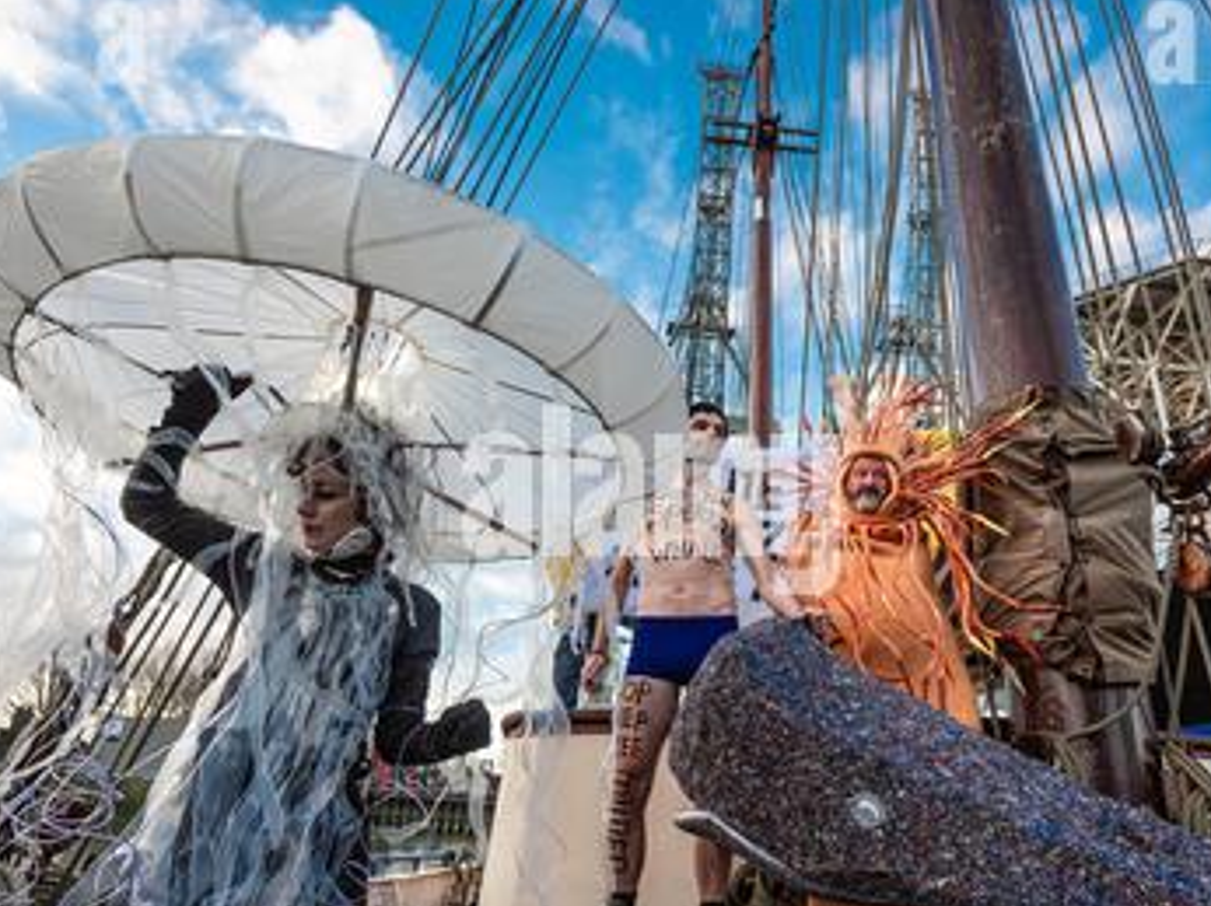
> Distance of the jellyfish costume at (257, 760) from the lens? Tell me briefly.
I'd say 7 ft.
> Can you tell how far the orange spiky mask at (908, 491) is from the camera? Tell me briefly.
The depth is 9 ft.
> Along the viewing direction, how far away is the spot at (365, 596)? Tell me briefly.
Its depth is about 8 ft.
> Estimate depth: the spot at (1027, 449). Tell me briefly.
9 ft, roughly.
